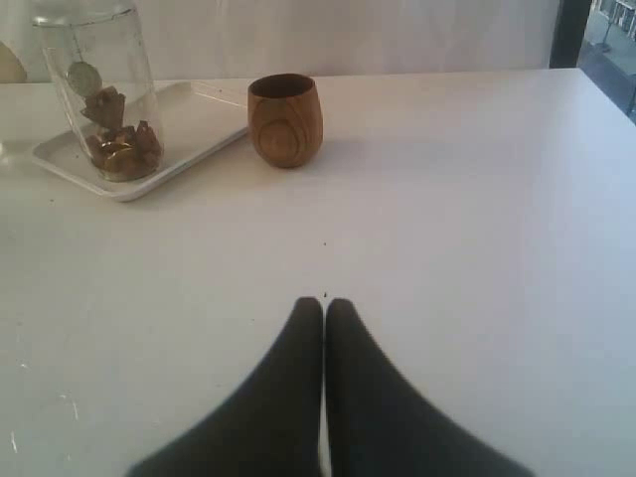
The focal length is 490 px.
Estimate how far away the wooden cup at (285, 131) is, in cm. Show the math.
Actual span ≈ 9.1 cm
Opposite edges: (285, 74), (285, 168)
Span in the image = 168 - 74 = 94 px
Depth = focal length * actual span / span in the image = 490 * 9.1 / 94 = 47.4 cm
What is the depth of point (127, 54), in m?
0.42
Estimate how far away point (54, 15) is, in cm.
39.2
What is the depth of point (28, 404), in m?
0.28
